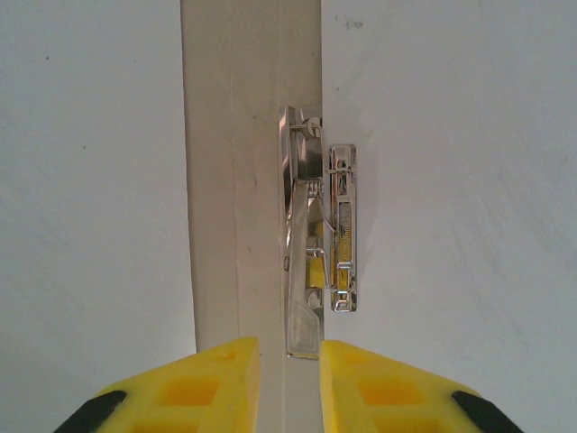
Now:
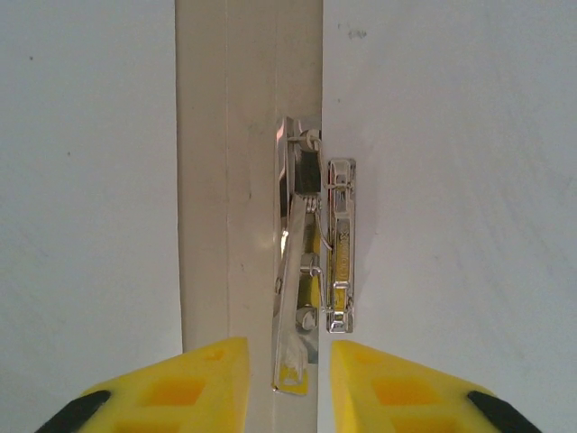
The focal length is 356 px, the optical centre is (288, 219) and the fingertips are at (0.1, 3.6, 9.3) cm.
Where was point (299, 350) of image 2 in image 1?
[310, 320]
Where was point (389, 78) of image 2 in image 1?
[385, 65]
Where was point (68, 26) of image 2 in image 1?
[81, 26]
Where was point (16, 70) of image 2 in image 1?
[34, 70]
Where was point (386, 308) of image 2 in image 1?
[387, 287]
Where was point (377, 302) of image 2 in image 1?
[379, 282]
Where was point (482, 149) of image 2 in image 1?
[478, 132]
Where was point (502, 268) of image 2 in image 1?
[501, 247]
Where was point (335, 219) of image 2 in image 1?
[337, 203]
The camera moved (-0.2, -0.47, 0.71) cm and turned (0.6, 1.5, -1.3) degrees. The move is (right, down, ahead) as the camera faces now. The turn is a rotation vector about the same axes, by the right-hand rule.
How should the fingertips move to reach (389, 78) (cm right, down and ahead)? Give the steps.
In image 1: (385, 65)
Lens distortion: small, but the parallax is too slight for a reliable depth
Depth by eye ≈ 13.6 cm
Right of the camera = (x − centre x) × depth ÷ focal length = (389 − 288) × 13.6 ÷ 356 = 3.9 cm
Down from the camera = (y − centre y) × depth ÷ focal length = (78 − 219) × 13.6 ÷ 356 = -5.4 cm
Offset = (right, down, depth) − fingertips = (3.9, -5.4, 13.6) − (0.1, 3.6, 9.3) = (3.8, -9.0, 4.3) cm
Would closing now pinch that exact spot? no
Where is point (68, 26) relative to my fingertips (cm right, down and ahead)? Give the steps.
In image 1: (81, 26)
Lens distortion: small
With the camera's turn undone = (81, 26) rotated by (-0.6, -1.5, 1.3) degrees = (74, 23)
Shift in x = 74 − 68 = 6 px, too small to triangulate
Depth by eye ≈ 13.8 cm
Right of the camera = (x − centre x) × depth ÷ focal length = (68 − 288) × 13.8 ÷ 356 = -8.5 cm
Down from the camera = (y − centre y) × depth ÷ focal length = (26 − 219) × 13.8 ÷ 356 = -7.5 cm
Offset = (right, down, depth) − fingertips = (-8.5, -7.5, 13.8) − (0.1, 3.6, 9.3) = (-8.6, -11.1, 4.5) cm
Would closing now pinch that exact spot? no
